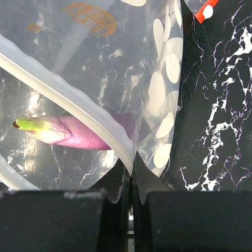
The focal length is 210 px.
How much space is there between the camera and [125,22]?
30.3 centimetres

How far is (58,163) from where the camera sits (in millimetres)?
350

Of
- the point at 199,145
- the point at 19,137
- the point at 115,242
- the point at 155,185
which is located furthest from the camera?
the point at 199,145

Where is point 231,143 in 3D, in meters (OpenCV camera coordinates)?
(0.192, 0.032, 0.364)

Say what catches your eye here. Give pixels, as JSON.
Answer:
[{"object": "bag", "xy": [167, 68]}, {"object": "eggplant", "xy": [70, 134]}, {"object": "white zipper strip", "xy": [42, 79]}]

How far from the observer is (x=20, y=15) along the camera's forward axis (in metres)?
0.286

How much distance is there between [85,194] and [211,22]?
35.5 centimetres

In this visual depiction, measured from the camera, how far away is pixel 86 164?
35.4 centimetres

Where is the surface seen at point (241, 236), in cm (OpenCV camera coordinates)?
(1.7, 1.6, 2.9)

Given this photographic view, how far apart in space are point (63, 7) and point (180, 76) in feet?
0.660

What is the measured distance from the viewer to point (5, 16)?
0.282m

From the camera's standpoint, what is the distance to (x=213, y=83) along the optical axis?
0.336 meters

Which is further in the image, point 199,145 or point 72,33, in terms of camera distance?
point 199,145

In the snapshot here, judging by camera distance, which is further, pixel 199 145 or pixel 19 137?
pixel 199 145

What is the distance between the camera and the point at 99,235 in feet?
0.120

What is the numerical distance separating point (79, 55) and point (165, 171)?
242mm

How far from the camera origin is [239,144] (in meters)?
0.366

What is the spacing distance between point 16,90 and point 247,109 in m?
0.379
